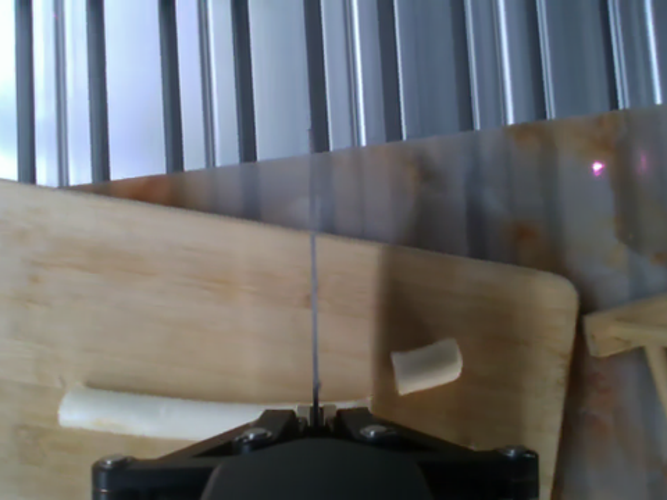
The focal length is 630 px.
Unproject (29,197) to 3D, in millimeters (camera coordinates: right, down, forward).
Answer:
(-153, -26, 317)

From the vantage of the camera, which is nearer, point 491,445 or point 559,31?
point 491,445

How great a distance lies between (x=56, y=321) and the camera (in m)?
0.312

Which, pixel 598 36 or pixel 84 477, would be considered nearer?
pixel 84 477

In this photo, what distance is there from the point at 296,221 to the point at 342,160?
0.134ft

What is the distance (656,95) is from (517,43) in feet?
0.256

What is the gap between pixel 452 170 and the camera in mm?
333

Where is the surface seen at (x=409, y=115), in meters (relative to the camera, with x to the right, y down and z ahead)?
(0.041, -0.072, 0.337)

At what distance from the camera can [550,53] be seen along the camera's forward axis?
0.339m

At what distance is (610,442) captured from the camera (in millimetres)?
323

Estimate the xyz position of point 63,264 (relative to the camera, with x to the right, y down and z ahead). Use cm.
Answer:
(-13.5, 0.7, 31.4)

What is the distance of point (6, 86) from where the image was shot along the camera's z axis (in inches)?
13.39

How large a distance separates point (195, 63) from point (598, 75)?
8.54 inches

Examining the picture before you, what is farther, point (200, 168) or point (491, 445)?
point (200, 168)

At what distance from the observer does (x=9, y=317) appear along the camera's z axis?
12.32 inches

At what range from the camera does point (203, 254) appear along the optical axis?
314 mm

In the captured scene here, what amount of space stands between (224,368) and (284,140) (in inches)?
4.86

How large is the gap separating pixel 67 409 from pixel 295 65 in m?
0.208

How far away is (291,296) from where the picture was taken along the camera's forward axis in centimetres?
31.2

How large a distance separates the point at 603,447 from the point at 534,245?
108 millimetres

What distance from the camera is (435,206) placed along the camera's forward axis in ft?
1.089
